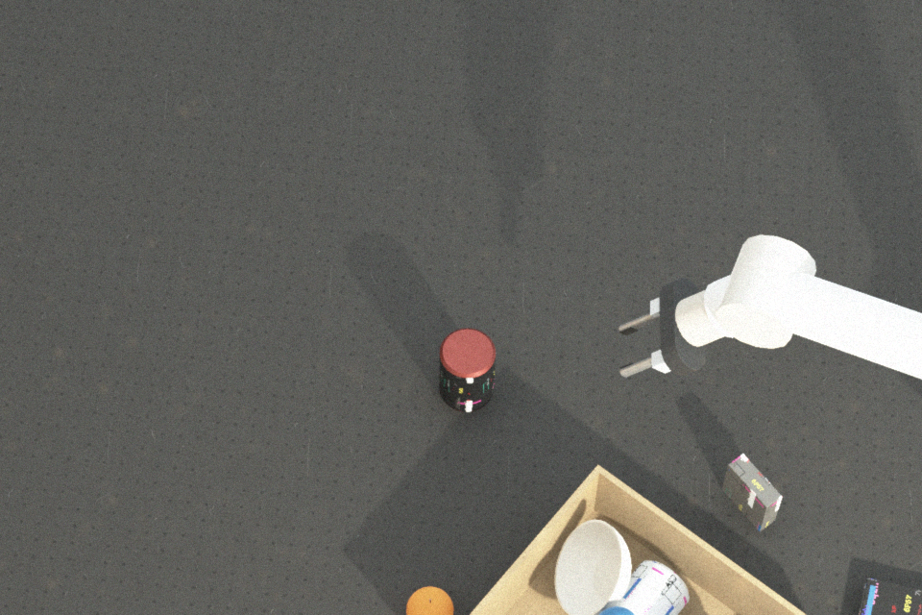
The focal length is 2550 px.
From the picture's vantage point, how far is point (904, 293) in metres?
3.535

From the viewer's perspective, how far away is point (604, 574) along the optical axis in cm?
327.1

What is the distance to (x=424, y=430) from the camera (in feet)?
11.240

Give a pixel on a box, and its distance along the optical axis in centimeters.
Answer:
(751, 492), 330.7 centimeters

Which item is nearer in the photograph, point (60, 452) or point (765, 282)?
point (765, 282)

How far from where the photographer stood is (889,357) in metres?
3.057

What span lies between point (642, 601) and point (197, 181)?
0.898 m

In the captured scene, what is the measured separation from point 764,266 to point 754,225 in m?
0.466

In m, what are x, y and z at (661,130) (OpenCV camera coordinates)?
(0.287, -0.254, 3.657)

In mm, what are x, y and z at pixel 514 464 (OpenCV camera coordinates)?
(71, 209, 3404)

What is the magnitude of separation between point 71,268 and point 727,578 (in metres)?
1.008

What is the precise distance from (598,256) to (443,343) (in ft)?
1.021

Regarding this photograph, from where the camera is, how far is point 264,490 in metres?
3.382

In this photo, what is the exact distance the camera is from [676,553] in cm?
329.1

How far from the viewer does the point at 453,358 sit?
335.4 cm

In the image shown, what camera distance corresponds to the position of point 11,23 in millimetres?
3729

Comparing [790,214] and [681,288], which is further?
[790,214]
